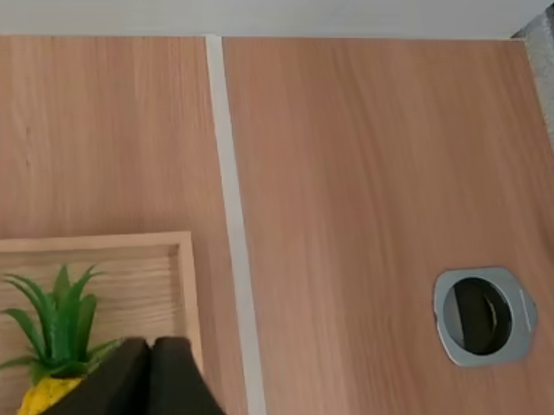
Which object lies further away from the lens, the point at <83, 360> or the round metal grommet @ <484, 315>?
The round metal grommet @ <484, 315>.

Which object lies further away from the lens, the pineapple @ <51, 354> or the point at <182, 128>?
The point at <182, 128>.

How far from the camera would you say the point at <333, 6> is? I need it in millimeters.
Approximately 409 millimeters.

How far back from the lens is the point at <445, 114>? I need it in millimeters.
Approximately 457 millimeters.

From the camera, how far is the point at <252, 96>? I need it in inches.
Approximately 16.3 inches.

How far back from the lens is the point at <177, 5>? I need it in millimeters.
Approximately 377 millimeters.

